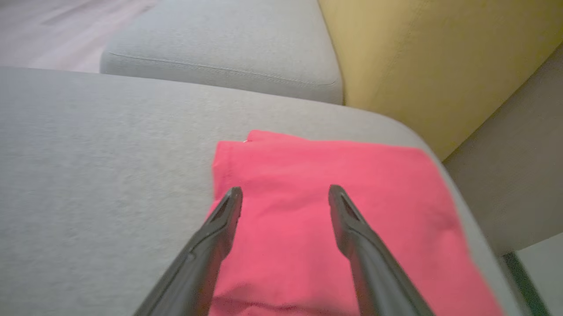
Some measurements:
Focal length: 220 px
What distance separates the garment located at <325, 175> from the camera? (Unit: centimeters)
Around 24.4 centimeters.
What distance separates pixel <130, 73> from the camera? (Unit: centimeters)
Around 42.1 centimeters.
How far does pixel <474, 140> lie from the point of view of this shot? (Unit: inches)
Around 18.7 inches.
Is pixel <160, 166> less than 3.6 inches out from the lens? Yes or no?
No.
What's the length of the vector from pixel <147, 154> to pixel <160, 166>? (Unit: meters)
Around 0.023 meters.
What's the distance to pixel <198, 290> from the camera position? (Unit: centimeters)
Around 6.3 centimeters.
